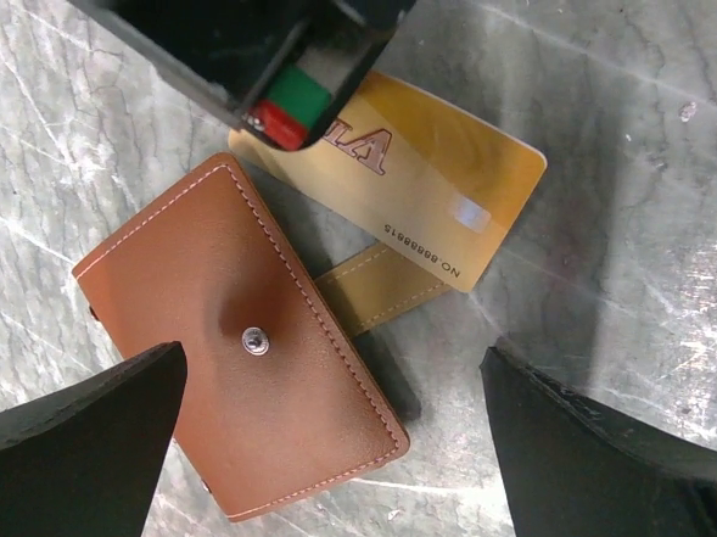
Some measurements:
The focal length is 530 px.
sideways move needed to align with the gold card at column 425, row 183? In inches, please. Around 0.9 in right.
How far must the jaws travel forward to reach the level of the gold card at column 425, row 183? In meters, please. Roughly 0.026 m.
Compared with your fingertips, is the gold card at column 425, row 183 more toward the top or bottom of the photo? The gold card at column 425, row 183 is closer to the top edge than the fingertips.
